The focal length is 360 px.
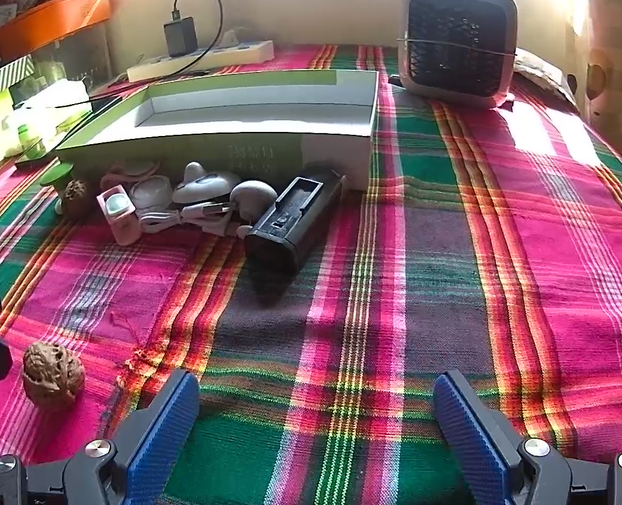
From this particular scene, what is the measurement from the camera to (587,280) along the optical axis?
0.148m

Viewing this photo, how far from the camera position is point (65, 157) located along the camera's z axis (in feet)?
0.751

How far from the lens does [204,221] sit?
0.599ft

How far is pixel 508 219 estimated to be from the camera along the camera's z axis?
185 millimetres

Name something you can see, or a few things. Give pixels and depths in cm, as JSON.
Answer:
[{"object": "open green-and-white box", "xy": [211, 147], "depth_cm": 20.4}, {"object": "loose brown walnut", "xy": [53, 373], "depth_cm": 10.3}, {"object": "power strip", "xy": [238, 54], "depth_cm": 47.9}, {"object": "small fan heater", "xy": [458, 42], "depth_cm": 27.6}]

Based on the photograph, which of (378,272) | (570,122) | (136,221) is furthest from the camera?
(570,122)

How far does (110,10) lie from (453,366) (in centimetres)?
81.0

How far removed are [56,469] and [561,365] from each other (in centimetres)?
17.5

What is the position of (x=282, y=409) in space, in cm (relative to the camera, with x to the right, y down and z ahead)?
(-1.0, 5.4, 11.5)

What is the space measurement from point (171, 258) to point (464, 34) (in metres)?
0.314

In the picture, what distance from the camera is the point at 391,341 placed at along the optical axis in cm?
13.3

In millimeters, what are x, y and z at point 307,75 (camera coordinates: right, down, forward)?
(-3, -162, 299)

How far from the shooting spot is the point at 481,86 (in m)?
0.294

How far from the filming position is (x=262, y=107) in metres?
0.319

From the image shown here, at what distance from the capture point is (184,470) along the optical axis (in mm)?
99

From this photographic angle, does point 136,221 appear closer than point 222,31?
Yes

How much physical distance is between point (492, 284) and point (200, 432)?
13.9 cm
